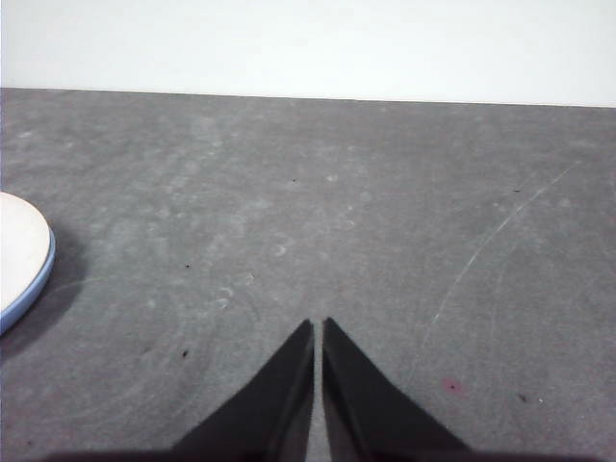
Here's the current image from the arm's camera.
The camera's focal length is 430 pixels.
Does pixel [328, 95] lie beyond 1500 millimetres of the camera? Write 1 for yes and 0 for no. Answer: 0
is pixel [366, 428] nearer to camera compared to pixel [224, 397]
Write 1 for yes and 0 for no. Answer: 1
Find which of pixel [585, 301] and pixel [460, 200] lies farther from the camera. Answer: pixel [460, 200]
